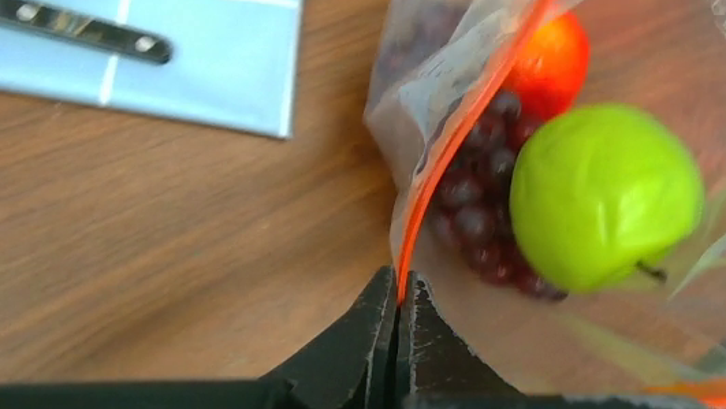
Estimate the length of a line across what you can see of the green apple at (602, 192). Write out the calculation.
Actual span ≈ 8.6 cm
Edges: (513, 225), (694, 159)
Span in pixels = √((694 - 513)² + (225 - 159)²) = 193 px
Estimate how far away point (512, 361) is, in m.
0.335
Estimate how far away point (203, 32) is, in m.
0.269
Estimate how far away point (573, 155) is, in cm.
22.3
